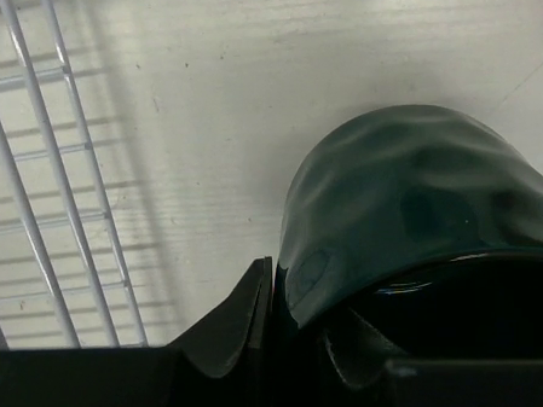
The estimated depth of the surface at 514,47 from the camera is 7 in.
The estimated depth of the surface at 439,105 from the camera is 7 in.
The estimated depth of the surface at 133,232 from the camera is 9 in.
The estimated depth of the surface at 249,244 from the camera is 9 in.
The estimated depth of the surface at 250,178 from the camera is 8 in.
The estimated depth of the surface at 74,16 from the camera is 8 in.
